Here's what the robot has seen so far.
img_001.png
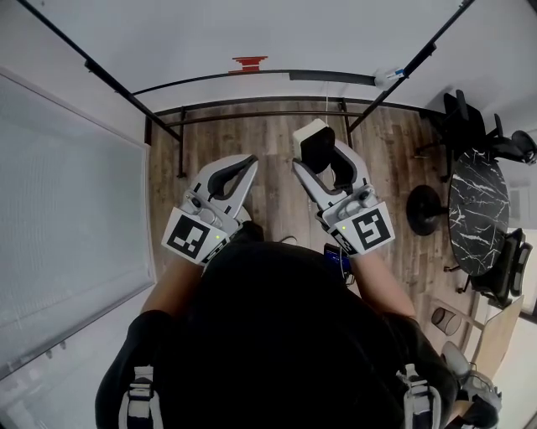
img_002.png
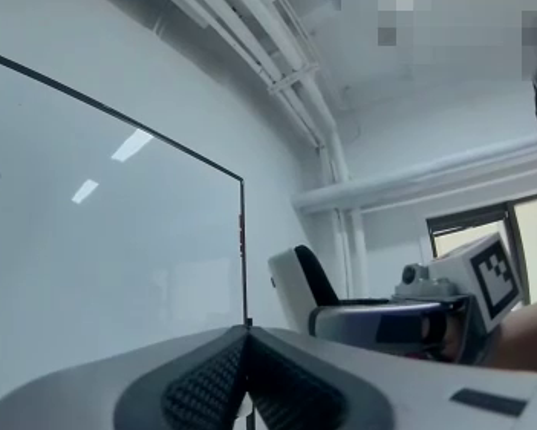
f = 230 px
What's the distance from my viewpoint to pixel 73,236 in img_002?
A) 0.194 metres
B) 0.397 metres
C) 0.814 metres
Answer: B)
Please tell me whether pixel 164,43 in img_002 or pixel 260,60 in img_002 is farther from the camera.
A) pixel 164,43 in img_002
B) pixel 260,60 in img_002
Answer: B)
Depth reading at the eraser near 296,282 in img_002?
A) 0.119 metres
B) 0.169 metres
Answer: B)
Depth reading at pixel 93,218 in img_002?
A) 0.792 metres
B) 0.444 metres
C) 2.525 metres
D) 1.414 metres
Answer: B)
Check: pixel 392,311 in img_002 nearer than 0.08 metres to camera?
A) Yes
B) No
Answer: B)
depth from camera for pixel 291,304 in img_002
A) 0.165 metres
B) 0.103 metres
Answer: A)
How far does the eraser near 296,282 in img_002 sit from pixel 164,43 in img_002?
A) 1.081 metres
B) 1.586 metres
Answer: B)
